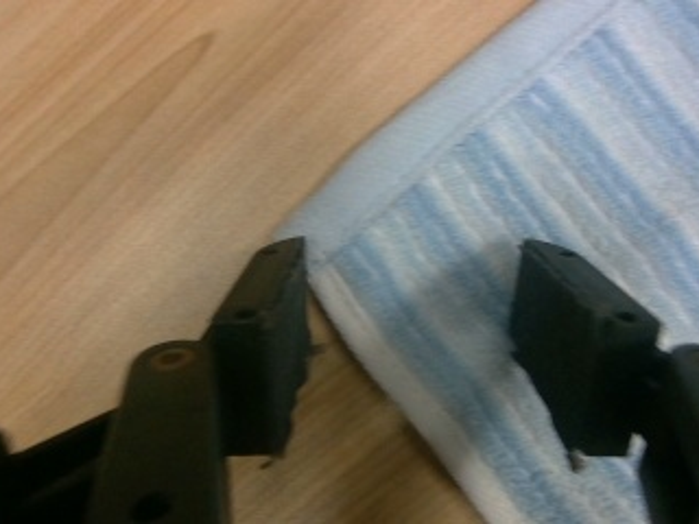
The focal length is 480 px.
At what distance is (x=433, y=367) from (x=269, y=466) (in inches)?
1.83

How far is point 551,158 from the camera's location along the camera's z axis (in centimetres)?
11.3

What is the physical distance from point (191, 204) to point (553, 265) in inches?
3.27

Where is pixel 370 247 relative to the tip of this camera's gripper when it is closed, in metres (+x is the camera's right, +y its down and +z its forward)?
(-0.009, -0.011, 0.003)

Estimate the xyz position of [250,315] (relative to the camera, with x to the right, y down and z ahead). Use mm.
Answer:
(-15, 8, 74)

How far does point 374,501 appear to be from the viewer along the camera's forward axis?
0.12m

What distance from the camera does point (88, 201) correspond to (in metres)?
0.12

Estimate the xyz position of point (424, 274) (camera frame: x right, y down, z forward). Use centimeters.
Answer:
(1.9, 0.3, 11.5)

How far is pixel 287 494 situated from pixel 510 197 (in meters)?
0.09

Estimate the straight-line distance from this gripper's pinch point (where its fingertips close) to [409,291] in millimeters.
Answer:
3

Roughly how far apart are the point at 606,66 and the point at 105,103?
0.402 feet

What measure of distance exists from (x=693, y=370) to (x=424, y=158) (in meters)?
0.07

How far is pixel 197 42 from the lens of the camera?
11.7 cm

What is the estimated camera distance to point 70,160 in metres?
0.12

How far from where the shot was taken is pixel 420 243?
116mm

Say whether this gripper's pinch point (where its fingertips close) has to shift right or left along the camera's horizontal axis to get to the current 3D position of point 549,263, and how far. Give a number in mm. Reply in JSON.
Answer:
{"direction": "right", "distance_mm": 22}

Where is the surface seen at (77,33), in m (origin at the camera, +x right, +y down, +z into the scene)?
(-0.067, -0.056, 0.118)

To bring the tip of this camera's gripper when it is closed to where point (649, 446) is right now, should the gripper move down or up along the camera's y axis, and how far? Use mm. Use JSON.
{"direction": "down", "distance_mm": 20}

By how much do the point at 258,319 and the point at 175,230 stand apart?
0.183 feet

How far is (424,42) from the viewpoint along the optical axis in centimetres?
11.2

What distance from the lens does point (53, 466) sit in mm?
65

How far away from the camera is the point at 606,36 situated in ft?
0.37
